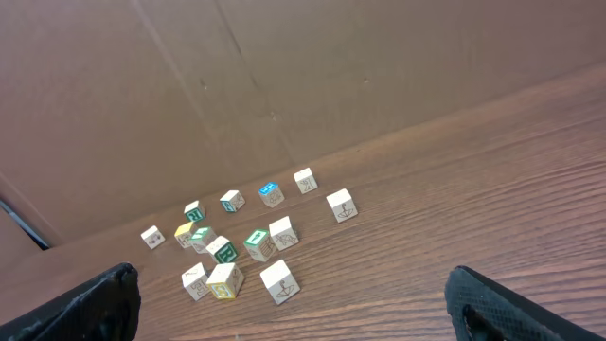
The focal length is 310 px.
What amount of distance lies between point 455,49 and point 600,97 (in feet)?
0.669

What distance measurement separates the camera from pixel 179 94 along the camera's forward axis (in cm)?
61.6

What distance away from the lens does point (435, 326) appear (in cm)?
24.9

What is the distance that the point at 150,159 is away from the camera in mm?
706

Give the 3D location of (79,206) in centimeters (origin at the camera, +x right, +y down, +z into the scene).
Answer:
(-59.6, 10.2, 82.0)

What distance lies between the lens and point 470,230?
1.036 ft

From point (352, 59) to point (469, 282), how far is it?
1.677 ft

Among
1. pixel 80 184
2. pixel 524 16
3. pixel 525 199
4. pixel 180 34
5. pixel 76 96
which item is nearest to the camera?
pixel 525 199

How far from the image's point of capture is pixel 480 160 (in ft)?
1.331

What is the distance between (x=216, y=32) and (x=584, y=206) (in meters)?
0.568

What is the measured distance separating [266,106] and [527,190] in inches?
17.37

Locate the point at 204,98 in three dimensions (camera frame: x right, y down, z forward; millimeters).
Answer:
(-190, -142, 613)

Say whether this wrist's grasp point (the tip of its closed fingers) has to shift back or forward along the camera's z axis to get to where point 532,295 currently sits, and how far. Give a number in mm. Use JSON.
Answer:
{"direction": "forward", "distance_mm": 143}

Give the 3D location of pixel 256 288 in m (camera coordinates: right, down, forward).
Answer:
(-0.055, 0.147, 0.378)

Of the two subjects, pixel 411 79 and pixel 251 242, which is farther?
pixel 411 79

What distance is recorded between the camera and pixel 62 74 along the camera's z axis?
0.634 metres

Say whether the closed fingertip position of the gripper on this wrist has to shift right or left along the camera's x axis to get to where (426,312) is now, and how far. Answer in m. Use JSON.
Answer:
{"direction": "right", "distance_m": 0.109}

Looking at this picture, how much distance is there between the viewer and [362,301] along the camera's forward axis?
0.299 meters

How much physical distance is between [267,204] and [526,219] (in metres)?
0.370

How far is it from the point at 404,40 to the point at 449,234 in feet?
1.132

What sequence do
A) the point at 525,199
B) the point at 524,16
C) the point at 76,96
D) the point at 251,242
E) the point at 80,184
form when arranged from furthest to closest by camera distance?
the point at 80,184
the point at 76,96
the point at 524,16
the point at 251,242
the point at 525,199

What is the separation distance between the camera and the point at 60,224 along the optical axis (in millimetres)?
867

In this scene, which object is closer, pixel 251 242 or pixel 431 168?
pixel 251 242

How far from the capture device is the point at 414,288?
0.286 metres

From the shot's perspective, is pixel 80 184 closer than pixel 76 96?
No

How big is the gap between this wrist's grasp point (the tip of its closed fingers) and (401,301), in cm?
22.5

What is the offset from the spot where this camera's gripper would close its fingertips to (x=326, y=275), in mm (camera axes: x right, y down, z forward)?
(30, 85, 253)
